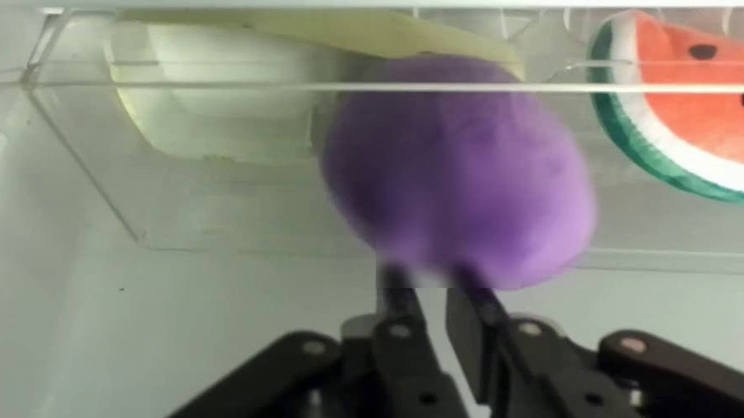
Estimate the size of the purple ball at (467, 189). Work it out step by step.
Real size ≈ 7.5 cm
Endpoints: (328, 188), (593, 191)
Size in pixels = √((593 − 328)² + (191 − 188)²) = 265 px
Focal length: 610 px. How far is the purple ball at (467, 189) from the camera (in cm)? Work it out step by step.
Depth = focal length × real size / size in pixels = 610 × 7.5 / 265 = 17.3 cm
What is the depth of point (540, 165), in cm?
17.0
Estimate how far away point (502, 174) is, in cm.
16.9
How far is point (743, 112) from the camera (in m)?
0.189
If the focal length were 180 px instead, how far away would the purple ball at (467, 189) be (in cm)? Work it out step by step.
Depth = focal length × real size / size in pixels = 180 × 7.5 / 265 = 5.1 cm
